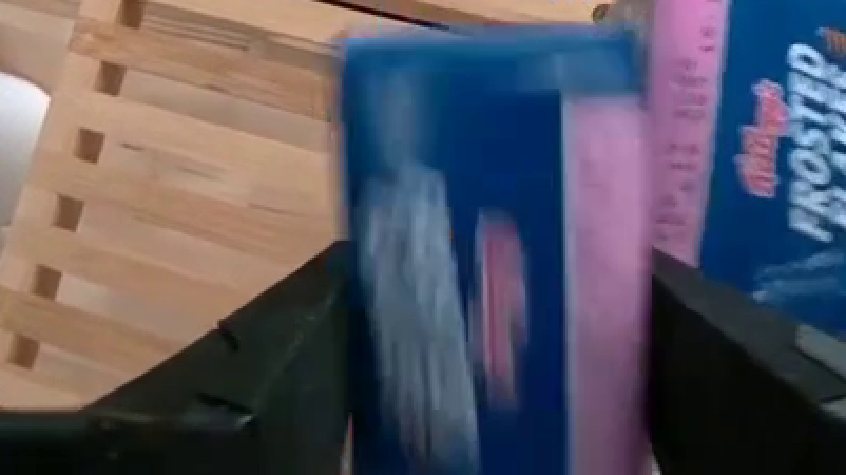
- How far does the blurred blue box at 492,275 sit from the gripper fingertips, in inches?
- Roughly 1.0 inches
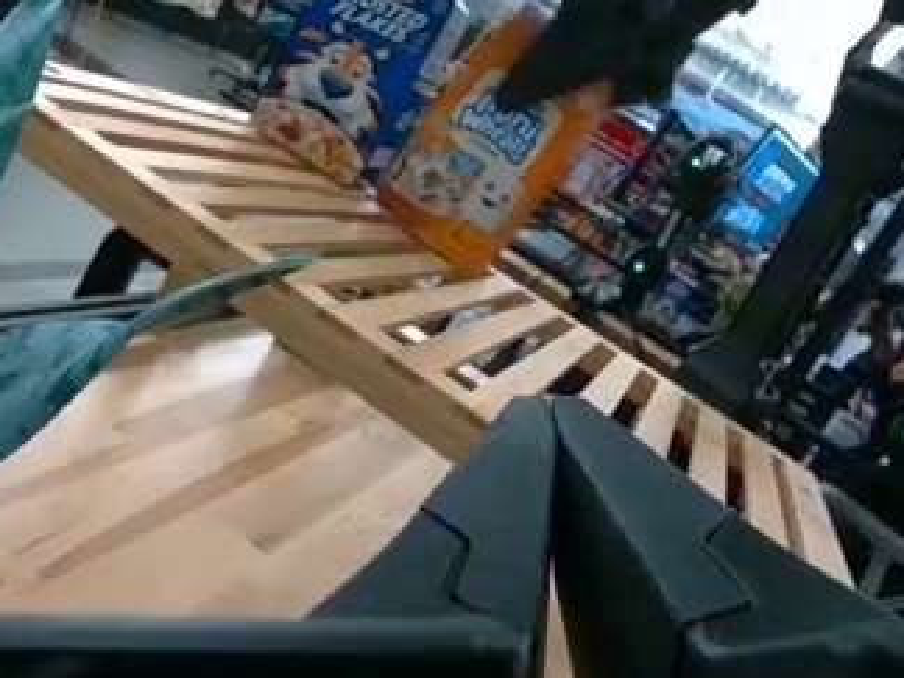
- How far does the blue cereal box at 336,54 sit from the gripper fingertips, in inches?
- Roughly 16.9 inches
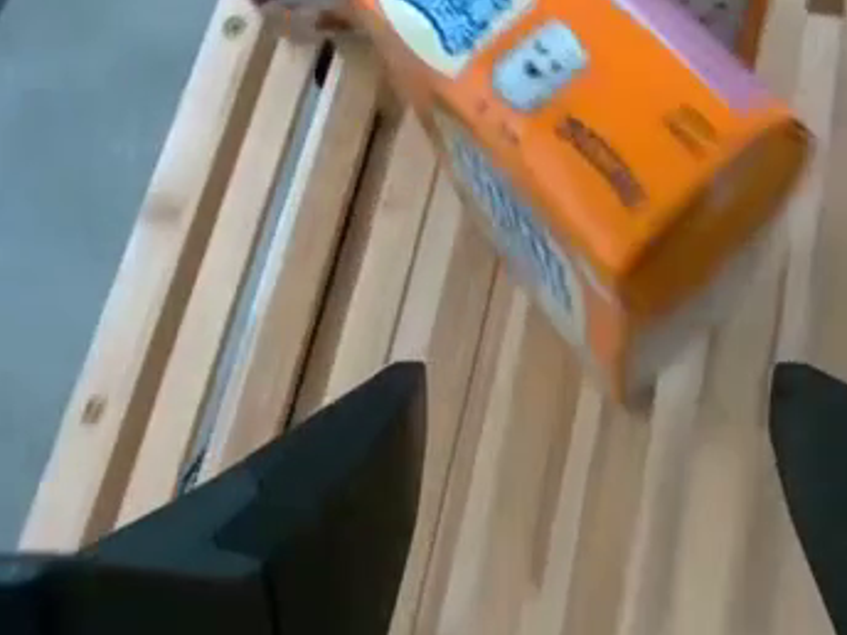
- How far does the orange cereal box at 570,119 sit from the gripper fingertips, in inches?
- Roughly 1.6 inches
